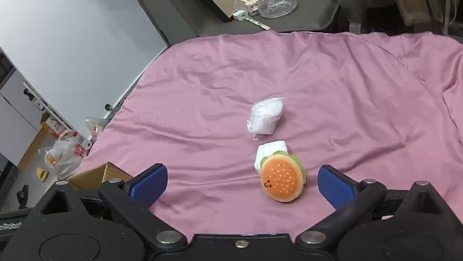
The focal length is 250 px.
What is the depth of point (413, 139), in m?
0.27
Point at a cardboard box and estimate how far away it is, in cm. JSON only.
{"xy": [87, 180], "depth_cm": 36.8}
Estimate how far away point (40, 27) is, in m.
1.01
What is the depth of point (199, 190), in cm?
34.1
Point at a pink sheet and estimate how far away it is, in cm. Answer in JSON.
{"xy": [402, 110], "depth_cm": 29.9}
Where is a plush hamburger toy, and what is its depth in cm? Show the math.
Location: (283, 175)
Endpoints: (262, 186), (301, 167)
Size in the image = √((301 − 262)² + (186 − 167)²) = 43 px
Physical size ≈ 5.1 cm
Distance = focal length × physical size / size in the image = 250 × 5.1 / 43 = 29.7 cm
